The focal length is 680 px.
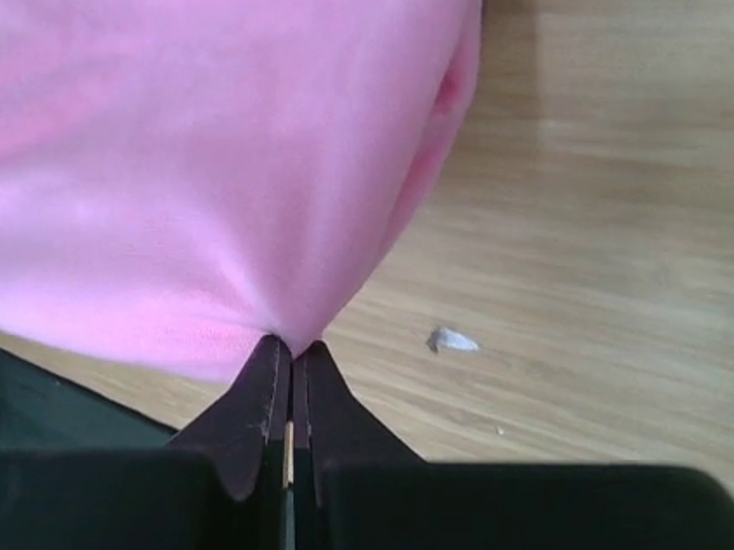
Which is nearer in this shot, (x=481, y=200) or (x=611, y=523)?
(x=611, y=523)

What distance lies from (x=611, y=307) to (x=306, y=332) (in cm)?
11.3

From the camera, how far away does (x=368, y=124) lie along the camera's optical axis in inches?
6.65

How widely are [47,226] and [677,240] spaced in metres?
0.186

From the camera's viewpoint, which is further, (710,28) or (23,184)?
(23,184)

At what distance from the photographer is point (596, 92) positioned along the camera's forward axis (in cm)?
19.4

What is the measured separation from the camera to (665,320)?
204 mm

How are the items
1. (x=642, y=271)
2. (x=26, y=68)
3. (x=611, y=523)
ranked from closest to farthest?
(x=611, y=523)
(x=642, y=271)
(x=26, y=68)

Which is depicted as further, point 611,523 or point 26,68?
point 26,68

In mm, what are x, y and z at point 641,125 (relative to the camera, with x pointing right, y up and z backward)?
(74, 41, -191)

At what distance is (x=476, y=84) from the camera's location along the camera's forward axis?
0.670ft

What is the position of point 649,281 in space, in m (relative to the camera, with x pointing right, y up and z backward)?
(0.081, -0.002, -0.203)

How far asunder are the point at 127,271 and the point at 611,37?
0.145 metres

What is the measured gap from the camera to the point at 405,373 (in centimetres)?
26.0

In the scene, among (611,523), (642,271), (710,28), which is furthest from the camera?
(642,271)

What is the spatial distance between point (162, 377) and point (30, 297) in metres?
0.154

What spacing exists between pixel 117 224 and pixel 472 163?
112 millimetres

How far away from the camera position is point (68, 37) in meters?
0.251

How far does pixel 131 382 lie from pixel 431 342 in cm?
19.4

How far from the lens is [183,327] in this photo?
0.535ft

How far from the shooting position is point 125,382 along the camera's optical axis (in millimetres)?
366

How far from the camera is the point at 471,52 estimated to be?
0.197m

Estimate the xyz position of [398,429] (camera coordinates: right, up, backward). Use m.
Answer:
(0.012, -0.061, -0.271)
